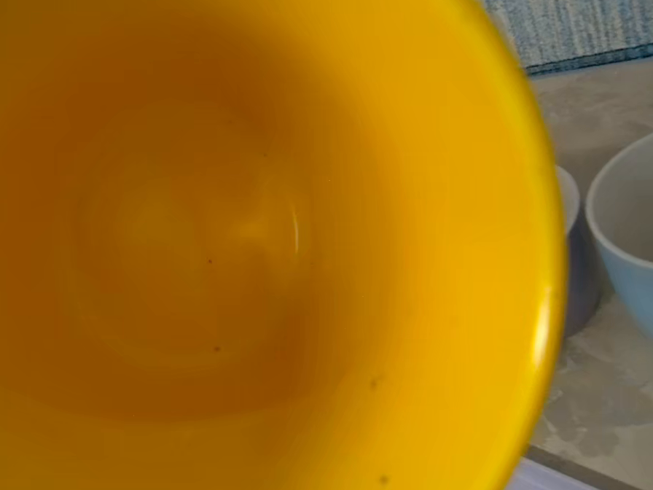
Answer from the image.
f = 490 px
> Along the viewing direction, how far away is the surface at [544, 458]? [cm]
Close to 32.2 centimetres.
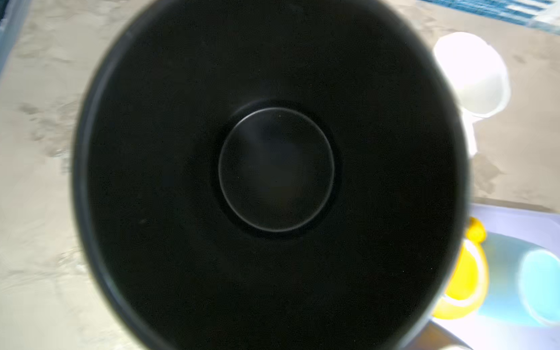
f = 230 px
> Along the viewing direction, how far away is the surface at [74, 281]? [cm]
Close to 22.6 centimetres.
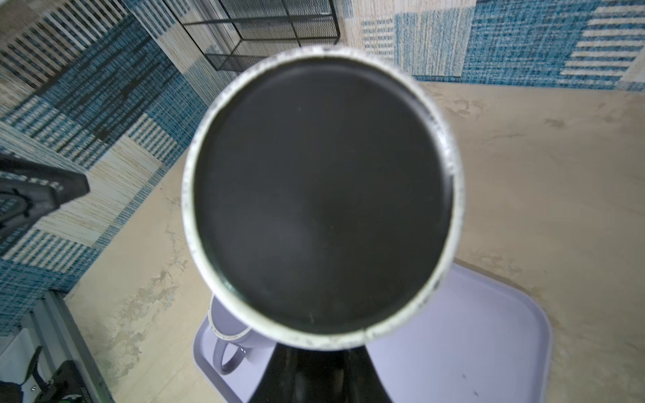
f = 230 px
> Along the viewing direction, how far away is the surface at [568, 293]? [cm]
Close to 24.1 centimetres.
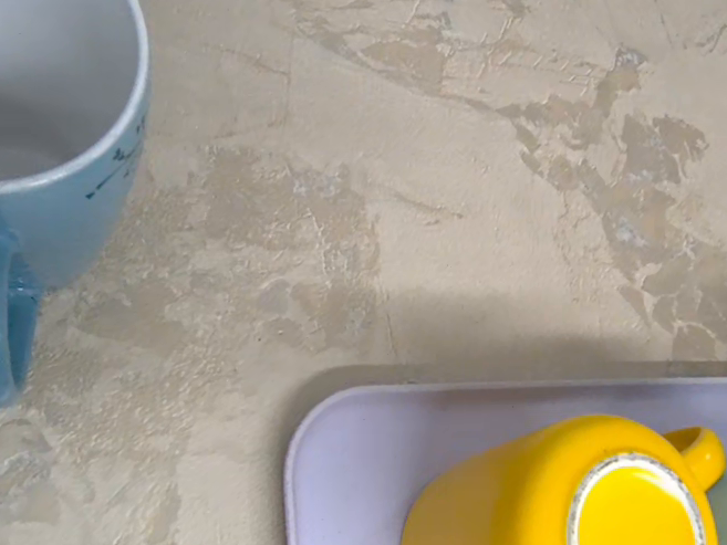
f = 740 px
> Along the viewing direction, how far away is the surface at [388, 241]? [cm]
Close to 33.6 centimetres.
